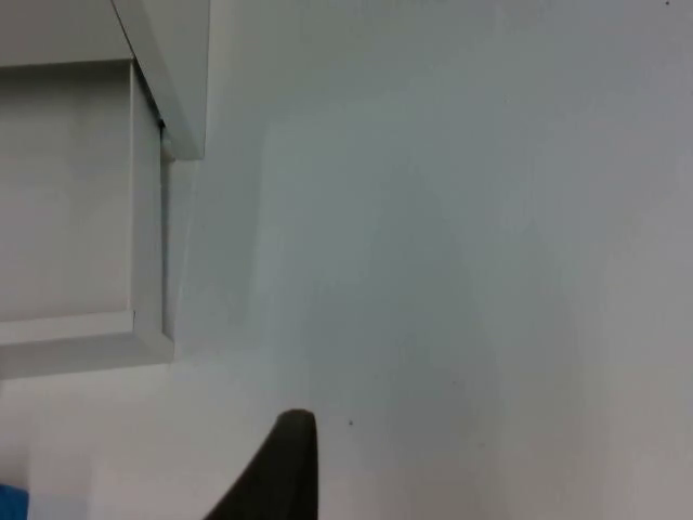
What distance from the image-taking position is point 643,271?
40.9cm

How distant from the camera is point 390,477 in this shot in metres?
0.359

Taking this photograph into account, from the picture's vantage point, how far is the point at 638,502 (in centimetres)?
35.1

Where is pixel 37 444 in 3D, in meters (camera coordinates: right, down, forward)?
(-0.171, 0.092, 0.371)

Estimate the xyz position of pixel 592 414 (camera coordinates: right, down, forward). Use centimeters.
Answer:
(13.8, 7.6, 37.2)

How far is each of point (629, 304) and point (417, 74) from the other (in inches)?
8.60

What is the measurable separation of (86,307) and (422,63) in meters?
0.288

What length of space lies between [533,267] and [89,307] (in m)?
0.275

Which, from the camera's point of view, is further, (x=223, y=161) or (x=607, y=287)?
(x=223, y=161)

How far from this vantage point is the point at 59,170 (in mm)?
449

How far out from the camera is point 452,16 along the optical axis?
0.505 metres

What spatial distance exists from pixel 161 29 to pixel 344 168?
0.143 meters

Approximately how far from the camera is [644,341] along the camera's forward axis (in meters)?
0.390

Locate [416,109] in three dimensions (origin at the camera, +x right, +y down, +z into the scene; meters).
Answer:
(0.050, -0.119, 0.467)

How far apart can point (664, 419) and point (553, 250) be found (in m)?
0.116

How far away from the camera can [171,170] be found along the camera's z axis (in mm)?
449

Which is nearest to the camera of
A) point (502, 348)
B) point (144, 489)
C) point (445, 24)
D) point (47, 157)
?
point (144, 489)

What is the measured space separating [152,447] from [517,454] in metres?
0.201

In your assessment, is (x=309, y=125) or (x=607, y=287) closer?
(x=607, y=287)

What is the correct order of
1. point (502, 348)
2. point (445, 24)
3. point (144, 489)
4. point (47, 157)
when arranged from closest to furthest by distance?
point (144, 489) < point (502, 348) < point (47, 157) < point (445, 24)

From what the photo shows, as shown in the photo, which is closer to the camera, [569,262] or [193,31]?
[569,262]

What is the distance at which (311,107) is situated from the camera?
470 millimetres

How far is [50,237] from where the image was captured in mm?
428
